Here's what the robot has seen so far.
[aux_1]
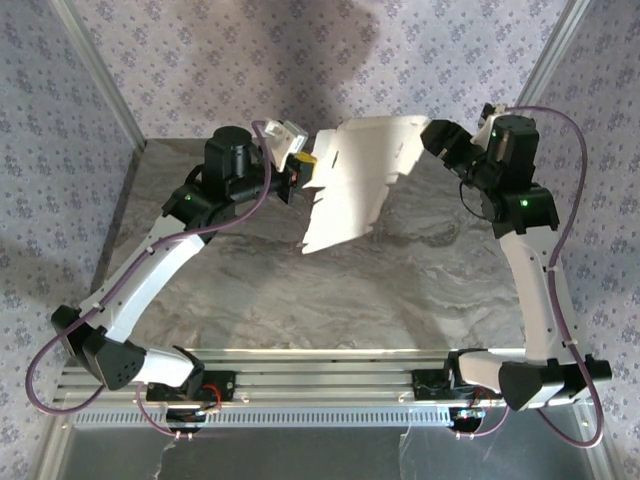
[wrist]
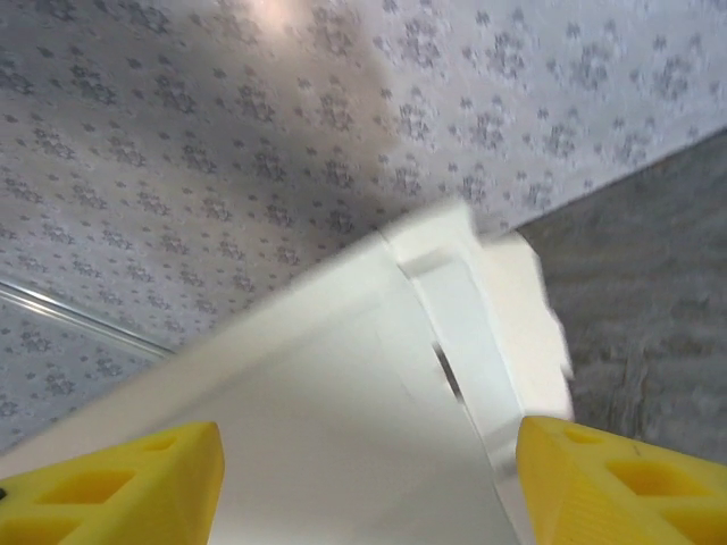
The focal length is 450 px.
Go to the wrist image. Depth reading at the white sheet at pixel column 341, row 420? 21.7 cm
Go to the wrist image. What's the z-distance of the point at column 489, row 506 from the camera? 27.4 cm
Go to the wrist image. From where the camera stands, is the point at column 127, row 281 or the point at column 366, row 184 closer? the point at column 366, row 184
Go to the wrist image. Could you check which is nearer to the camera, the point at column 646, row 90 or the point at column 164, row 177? the point at column 646, row 90
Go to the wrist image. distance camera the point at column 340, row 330 19.6 cm
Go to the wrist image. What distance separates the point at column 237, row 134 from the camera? 51.8 cm
